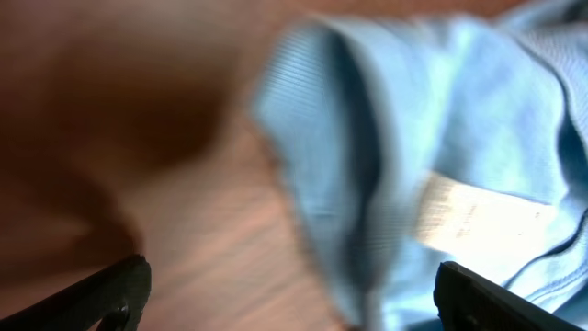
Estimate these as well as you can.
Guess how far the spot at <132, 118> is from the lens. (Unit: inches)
about 3.5 inches

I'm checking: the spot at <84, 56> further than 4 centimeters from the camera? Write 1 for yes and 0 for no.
1

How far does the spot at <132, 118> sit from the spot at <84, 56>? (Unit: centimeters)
about 1.9 centimeters

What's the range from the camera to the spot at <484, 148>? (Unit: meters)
about 0.152 meters

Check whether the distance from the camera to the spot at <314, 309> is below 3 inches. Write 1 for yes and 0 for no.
0

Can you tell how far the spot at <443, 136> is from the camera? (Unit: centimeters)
about 14.0 centimeters

